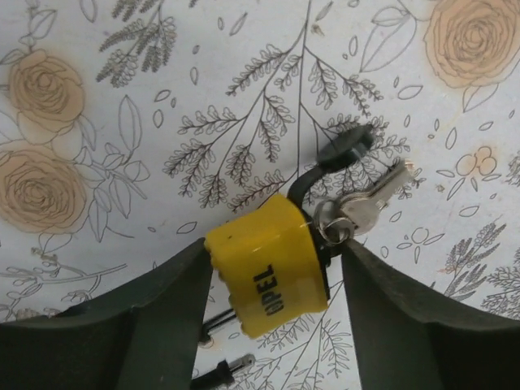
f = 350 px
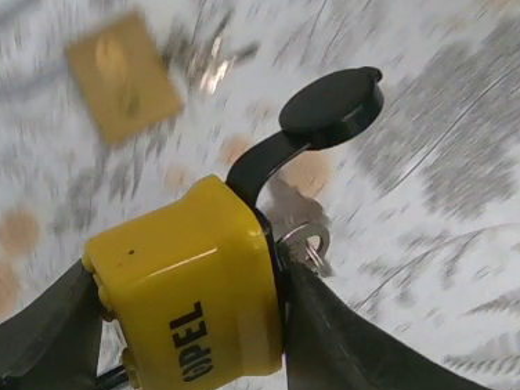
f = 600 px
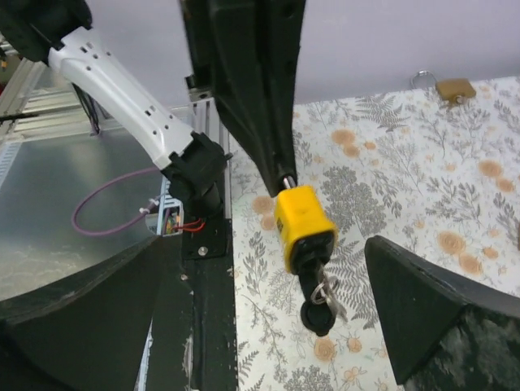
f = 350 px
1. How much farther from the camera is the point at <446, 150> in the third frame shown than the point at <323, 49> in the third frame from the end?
51.3 cm
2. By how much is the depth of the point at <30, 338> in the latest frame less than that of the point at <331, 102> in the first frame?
6.8 cm
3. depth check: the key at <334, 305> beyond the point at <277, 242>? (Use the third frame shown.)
no
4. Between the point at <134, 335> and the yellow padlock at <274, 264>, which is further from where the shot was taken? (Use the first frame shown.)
the yellow padlock at <274, 264>
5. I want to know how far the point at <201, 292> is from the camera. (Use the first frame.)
roughly 12.4 cm
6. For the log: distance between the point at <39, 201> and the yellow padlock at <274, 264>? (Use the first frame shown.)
roughly 10.1 cm
